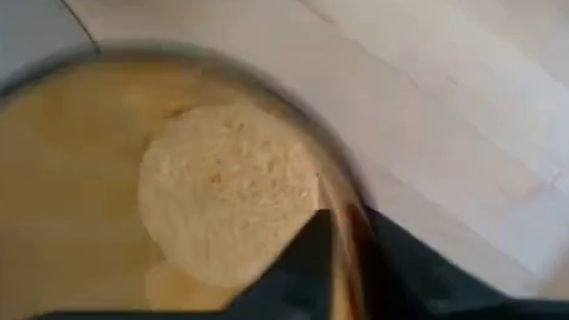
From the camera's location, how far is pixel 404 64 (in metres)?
0.215

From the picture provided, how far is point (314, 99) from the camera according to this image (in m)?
0.220

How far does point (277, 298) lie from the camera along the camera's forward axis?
6.1cm

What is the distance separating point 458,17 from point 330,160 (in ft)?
0.337

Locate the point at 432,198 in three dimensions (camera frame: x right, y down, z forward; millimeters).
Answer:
(84, 22, 222)

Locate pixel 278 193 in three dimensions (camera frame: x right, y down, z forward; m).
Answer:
(-0.002, 0.011, 0.138)

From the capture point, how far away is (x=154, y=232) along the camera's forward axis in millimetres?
144

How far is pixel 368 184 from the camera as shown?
22.4cm

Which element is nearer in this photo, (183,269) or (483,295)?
(483,295)

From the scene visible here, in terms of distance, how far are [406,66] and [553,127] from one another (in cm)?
8.9

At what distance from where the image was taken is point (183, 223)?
0.143 m

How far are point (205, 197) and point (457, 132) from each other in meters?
0.148

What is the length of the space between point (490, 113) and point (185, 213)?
0.562 feet

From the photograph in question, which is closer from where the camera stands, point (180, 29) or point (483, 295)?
point (483, 295)

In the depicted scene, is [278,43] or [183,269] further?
[278,43]

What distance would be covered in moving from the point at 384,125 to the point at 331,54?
48 millimetres

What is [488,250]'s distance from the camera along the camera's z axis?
8.82 inches

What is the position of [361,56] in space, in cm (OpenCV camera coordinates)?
(4.2, -5.6, 21.6)

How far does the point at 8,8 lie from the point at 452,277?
0.260 m

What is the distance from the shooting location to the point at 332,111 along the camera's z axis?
22.0cm

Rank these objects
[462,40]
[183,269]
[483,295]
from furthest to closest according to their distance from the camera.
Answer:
[462,40] > [183,269] > [483,295]

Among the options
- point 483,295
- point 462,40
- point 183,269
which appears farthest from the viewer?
point 462,40

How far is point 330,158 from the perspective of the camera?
0.222 meters
